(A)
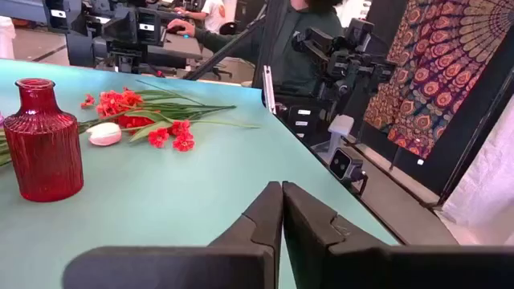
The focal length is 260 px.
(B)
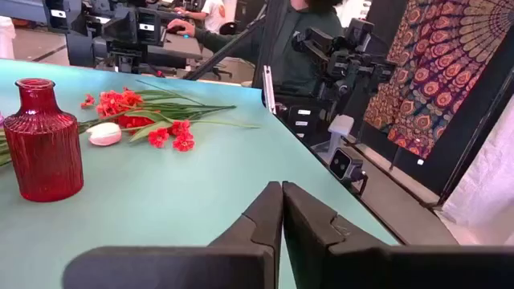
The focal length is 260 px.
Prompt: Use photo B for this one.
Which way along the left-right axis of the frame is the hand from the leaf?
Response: Right

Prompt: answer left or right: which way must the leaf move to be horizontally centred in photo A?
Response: Right

